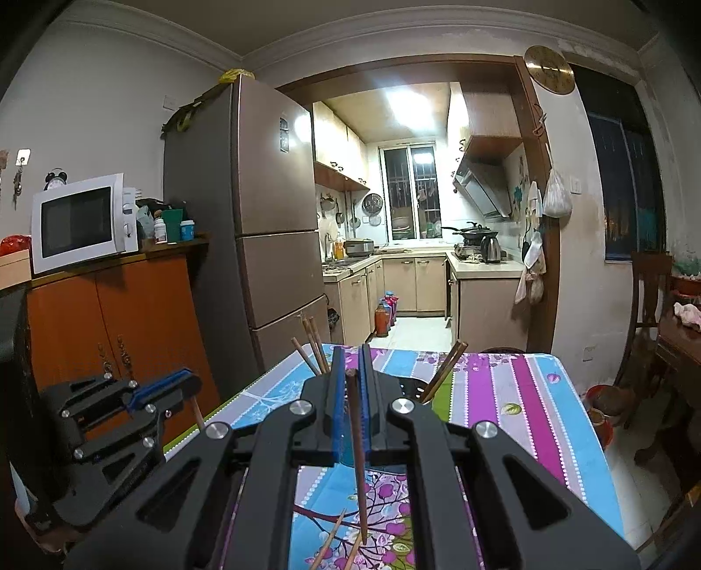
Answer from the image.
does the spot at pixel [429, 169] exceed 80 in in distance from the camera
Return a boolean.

true

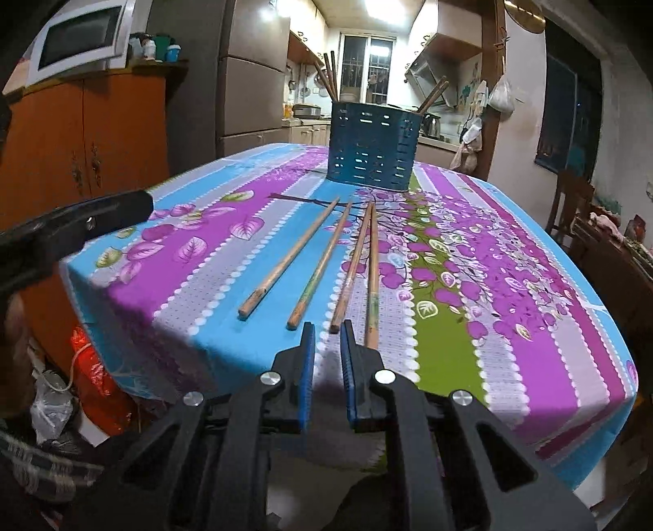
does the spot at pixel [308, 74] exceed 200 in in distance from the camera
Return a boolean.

false

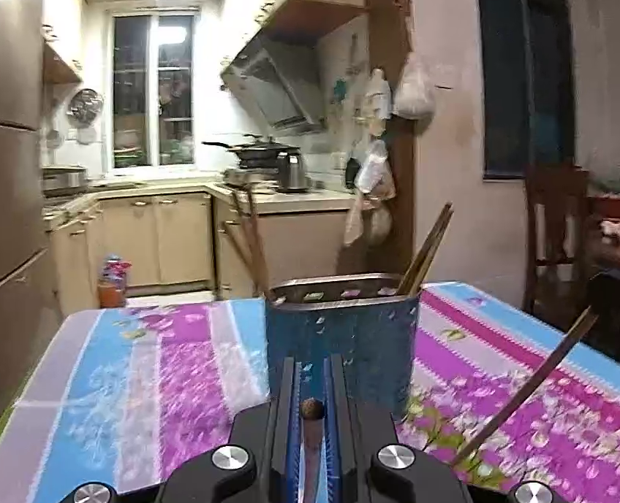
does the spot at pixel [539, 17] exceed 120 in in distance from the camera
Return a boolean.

false

